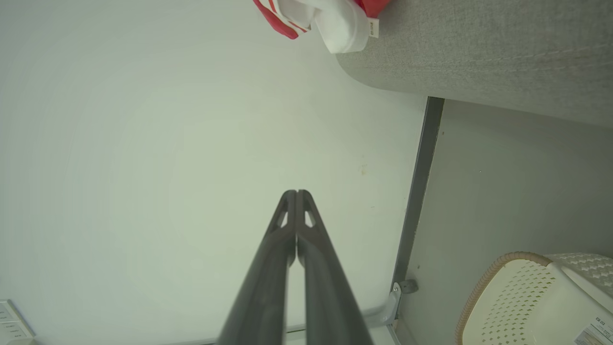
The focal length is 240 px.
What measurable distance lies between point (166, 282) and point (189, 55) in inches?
24.97

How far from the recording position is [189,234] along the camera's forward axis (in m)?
0.663

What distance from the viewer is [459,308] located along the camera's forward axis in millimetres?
654

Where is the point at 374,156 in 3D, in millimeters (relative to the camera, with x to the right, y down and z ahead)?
(190, -96, 663)

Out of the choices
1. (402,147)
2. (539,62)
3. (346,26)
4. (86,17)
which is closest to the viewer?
(539,62)

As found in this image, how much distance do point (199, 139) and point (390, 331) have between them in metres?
0.968

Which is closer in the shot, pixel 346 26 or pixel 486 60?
pixel 486 60

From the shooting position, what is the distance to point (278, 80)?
53.2 cm

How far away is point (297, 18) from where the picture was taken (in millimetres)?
218

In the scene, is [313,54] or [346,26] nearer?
[346,26]

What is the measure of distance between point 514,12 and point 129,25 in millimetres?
586

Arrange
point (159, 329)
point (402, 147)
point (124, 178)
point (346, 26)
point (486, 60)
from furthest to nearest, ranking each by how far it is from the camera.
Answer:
point (159, 329), point (402, 147), point (124, 178), point (346, 26), point (486, 60)

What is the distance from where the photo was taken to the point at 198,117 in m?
0.535

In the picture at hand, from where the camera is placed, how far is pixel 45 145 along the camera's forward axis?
0.487 metres

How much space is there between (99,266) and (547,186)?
1062 millimetres

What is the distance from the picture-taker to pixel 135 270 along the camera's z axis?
675 millimetres

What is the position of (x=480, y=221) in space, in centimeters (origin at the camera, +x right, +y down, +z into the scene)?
(42.2, 7.3, 56.5)

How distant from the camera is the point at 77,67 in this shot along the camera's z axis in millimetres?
442

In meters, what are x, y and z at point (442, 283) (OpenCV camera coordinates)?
(0.418, 0.284, 0.721)

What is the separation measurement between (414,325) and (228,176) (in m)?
0.868

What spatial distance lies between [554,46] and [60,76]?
0.708 meters

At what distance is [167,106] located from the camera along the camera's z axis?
0.511 metres

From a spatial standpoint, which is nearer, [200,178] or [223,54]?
[223,54]
